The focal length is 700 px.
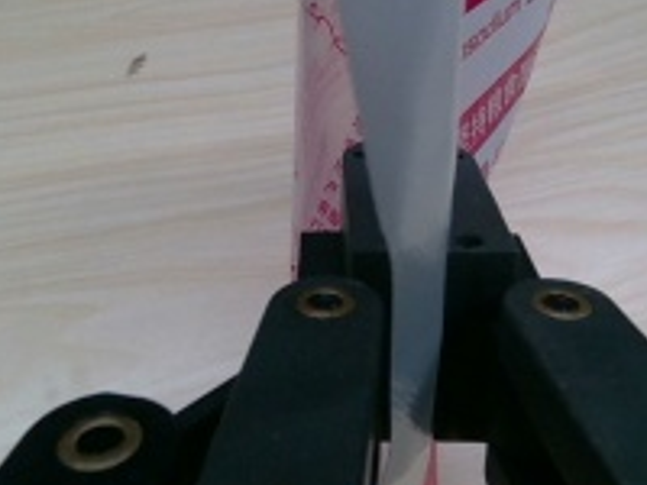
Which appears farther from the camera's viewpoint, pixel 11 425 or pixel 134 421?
pixel 11 425

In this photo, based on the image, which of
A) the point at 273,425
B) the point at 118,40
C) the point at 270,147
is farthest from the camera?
the point at 118,40

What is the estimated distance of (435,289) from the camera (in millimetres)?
81

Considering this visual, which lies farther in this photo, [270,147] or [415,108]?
[270,147]

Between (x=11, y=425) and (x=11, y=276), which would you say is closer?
(x=11, y=425)

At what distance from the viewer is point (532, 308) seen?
7.4 cm

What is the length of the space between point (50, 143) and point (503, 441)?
231 millimetres

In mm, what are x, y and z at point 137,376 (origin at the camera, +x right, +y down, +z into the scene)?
(-53, 38, 205)

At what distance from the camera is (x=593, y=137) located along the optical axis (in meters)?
0.271

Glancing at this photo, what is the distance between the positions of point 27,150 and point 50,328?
8.2cm

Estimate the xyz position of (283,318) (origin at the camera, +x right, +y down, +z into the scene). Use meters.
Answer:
(-0.004, 0.008, 0.074)

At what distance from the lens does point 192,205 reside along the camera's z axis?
0.247 m

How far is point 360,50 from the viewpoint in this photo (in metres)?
0.064

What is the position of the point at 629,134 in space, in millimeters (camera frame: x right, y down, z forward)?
(123, -43, 273)

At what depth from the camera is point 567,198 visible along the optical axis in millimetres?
250

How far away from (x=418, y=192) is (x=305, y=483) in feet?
0.110

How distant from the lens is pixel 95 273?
8.97 inches

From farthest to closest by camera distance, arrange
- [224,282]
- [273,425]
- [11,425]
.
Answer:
[224,282]
[11,425]
[273,425]

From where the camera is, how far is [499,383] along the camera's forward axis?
0.264ft

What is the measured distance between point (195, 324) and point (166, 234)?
0.038 m

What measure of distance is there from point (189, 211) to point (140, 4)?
13.5cm

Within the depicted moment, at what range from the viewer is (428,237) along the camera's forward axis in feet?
0.259
